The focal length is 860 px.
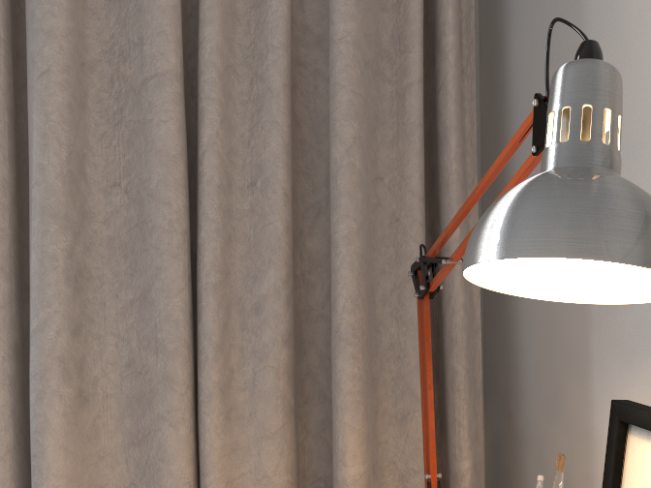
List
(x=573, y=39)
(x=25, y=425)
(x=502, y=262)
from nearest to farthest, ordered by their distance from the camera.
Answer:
(x=502, y=262) < (x=573, y=39) < (x=25, y=425)

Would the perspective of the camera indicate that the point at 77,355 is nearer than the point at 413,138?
Yes

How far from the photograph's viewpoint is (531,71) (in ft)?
3.96

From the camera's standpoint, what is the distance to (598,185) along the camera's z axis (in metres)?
0.59

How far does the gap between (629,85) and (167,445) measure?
0.73 meters

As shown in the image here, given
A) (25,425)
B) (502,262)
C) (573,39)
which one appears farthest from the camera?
(25,425)

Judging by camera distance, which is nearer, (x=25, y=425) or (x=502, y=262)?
(x=502, y=262)

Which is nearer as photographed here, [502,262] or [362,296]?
[502,262]

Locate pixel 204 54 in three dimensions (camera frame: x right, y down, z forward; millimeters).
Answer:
(-164, -258, 1186)

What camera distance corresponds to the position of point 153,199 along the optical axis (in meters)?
1.16

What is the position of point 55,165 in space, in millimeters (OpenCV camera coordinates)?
(-344, -100, 1113)

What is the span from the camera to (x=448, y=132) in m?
1.23

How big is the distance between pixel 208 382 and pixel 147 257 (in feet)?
0.62

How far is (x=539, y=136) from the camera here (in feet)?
2.42

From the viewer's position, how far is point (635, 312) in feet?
3.09

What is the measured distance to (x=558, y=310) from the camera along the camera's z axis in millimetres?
1127

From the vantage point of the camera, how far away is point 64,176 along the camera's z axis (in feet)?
3.67

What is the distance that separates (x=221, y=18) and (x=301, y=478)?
664 millimetres

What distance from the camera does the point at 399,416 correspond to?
1.22 meters

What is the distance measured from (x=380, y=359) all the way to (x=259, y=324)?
182mm

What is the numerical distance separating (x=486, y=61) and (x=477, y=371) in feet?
1.63

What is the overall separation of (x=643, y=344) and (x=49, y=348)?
0.72 m

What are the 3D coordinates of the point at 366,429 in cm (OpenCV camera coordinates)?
(6, 25, 116)
